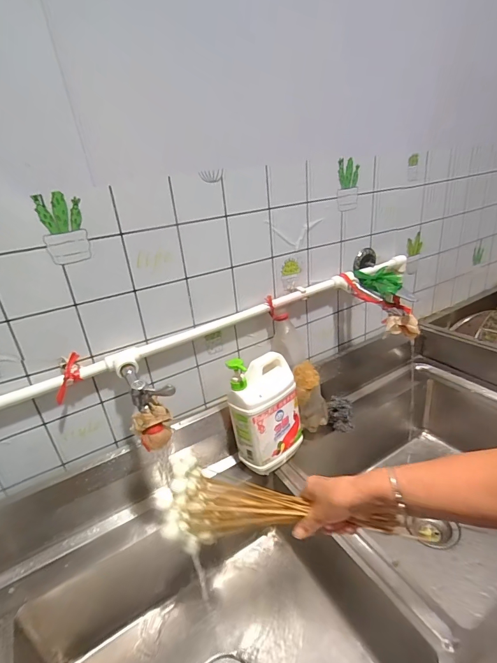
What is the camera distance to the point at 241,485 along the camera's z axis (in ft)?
1.85

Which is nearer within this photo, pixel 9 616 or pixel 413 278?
pixel 9 616

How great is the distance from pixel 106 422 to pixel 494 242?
1.35 m

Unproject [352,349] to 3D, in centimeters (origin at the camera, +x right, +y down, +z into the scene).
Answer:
(29.0, 5.1, 100.1)

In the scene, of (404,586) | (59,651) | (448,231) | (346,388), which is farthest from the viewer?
(448,231)

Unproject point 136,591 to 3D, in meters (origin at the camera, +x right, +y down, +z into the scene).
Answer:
(-0.230, 0.530, 0.734)

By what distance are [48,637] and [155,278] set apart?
0.66 m

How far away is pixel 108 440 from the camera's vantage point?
733 mm

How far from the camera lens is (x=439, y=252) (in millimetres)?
1093

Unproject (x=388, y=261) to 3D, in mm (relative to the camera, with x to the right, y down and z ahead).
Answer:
(368, -185, 944)

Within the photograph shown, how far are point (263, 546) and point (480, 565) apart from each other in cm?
46.0

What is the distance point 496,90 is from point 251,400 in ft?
3.08

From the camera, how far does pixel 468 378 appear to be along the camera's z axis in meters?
0.99

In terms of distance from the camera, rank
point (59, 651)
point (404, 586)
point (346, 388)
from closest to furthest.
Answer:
point (404, 586) → point (59, 651) → point (346, 388)

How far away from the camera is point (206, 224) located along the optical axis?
2.188 ft

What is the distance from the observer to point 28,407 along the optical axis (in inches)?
24.62

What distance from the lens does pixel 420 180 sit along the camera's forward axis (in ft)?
3.21

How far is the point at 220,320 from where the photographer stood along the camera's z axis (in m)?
0.74

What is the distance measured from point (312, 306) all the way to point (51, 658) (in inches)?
33.90

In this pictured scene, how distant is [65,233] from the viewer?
1.862 ft

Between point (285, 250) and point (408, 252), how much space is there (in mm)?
433

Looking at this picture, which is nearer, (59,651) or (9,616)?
(9,616)
